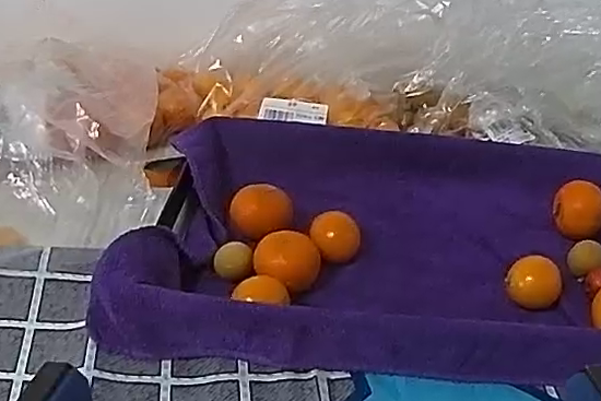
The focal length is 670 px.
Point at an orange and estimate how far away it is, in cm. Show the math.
Position in the image: (285, 252)
Endpoints: (258, 241), (317, 274)
Size in pixels = sqrt((317 - 258)^2 + (274 - 241)^2) = 68 px
Actual size: about 4.0 cm
Depth = focal length * actual size / size in pixels = 670 * 4.0 / 68 = 39.4 cm
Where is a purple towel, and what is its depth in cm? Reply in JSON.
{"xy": [449, 213], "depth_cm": 48.0}
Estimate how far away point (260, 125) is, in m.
0.51
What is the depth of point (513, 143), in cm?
50.6
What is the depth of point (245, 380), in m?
0.34
